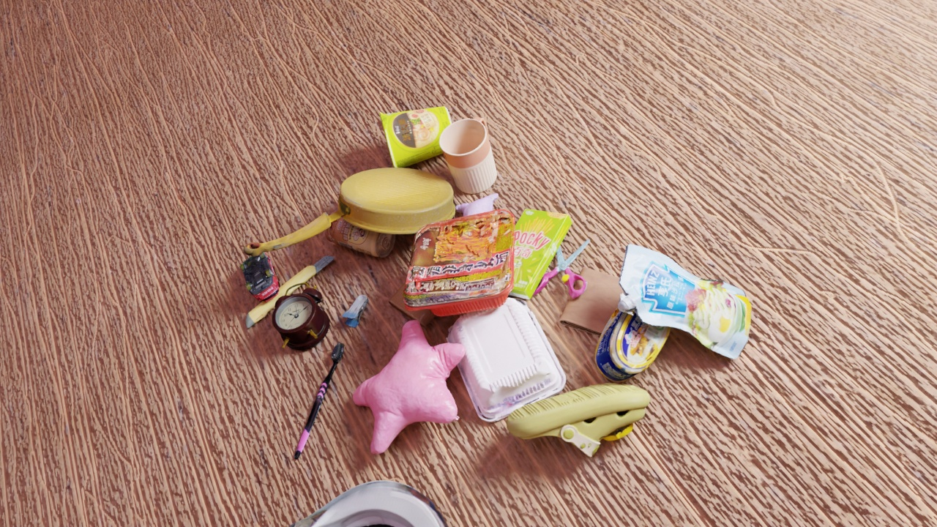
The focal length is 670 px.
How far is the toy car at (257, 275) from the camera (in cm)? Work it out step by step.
Opposite edges: (251, 256), (269, 298)
Actual size ~ 8.0 cm
Size in pixels = sqrt((269 - 251)**2 + (298 - 256)**2) = 46 px
Depth = focal length * actual size / size in pixels = 670 * 8.0 / 46 = 116.5 cm
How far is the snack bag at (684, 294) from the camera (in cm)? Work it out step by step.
Opposite edges: (620, 274), (750, 328)
Actual size ~ 19.1 cm
Size in pixels = sqrt((750 - 620)**2 + (328 - 274)**2) = 141 px
Depth = focal length * actual size / size in pixels = 670 * 19.1 / 141 = 90.8 cm
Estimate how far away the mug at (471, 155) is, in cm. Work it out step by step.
Opposite edges: (459, 119), (479, 193)
Actual size ~ 13.3 cm
Size in pixels = sqrt((479 - 459)**2 + (193 - 119)**2) = 77 px
Depth = focal length * actual size / size in pixels = 670 * 13.3 / 77 = 115.7 cm
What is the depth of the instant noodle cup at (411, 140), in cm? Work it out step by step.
Opposite edges: (381, 122), (451, 122)
Actual size ~ 12.7 cm
Size in pixels = 451 - 381 = 70 px
Depth = focal length * actual size / size in pixels = 670 * 12.7 / 70 = 121.6 cm
